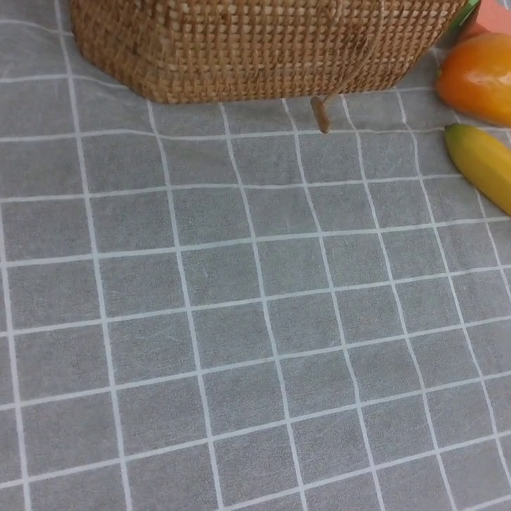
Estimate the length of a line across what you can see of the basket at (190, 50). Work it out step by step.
Real size ≈ 23.1 cm
Edges: (80, 51), (425, 51)
Apparent size = 425 − 80 = 345 px
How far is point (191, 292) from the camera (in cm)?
39.1
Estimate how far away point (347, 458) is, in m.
0.39
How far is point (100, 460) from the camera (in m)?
0.34
